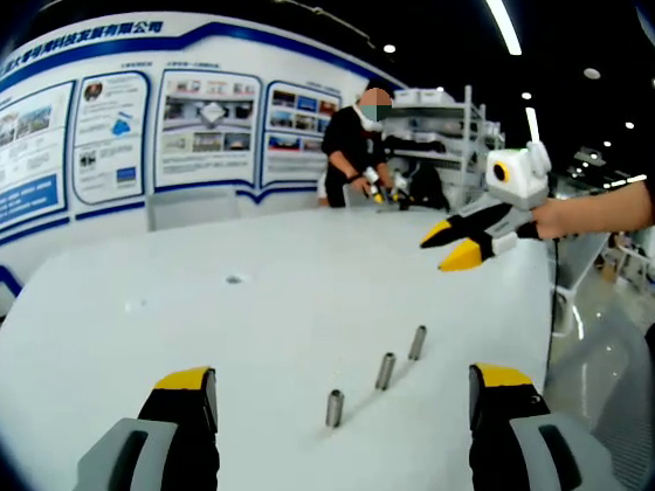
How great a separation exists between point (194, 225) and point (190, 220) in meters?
0.037

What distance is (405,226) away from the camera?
1147 mm

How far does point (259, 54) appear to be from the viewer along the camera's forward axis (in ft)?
5.871

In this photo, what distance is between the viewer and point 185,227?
90.5 cm

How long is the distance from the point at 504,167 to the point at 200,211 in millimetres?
1068

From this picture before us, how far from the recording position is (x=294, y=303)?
45.5cm

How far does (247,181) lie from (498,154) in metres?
2.246

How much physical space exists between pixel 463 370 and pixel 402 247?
576 millimetres

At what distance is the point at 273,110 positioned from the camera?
2116mm

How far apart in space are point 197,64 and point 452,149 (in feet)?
8.428

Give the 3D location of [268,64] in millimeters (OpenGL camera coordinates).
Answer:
(-593, 1758, -1897)

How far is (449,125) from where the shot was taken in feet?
9.240

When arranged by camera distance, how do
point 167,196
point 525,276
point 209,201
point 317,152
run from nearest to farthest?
point 525,276 → point 167,196 → point 209,201 → point 317,152

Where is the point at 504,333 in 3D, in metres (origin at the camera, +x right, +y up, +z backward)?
(0.335, -0.166, -0.360)

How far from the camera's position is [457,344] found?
0.347 m

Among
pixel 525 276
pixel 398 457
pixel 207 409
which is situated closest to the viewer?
pixel 207 409

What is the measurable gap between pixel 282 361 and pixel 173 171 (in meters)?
2.013

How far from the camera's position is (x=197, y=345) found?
1.026 ft

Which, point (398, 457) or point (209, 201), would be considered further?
point (209, 201)

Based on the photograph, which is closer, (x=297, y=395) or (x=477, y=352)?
(x=297, y=395)

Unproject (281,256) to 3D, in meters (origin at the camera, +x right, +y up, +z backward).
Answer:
(-0.127, -0.030, -0.671)

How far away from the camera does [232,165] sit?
2.053 metres

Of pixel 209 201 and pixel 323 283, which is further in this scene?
pixel 209 201
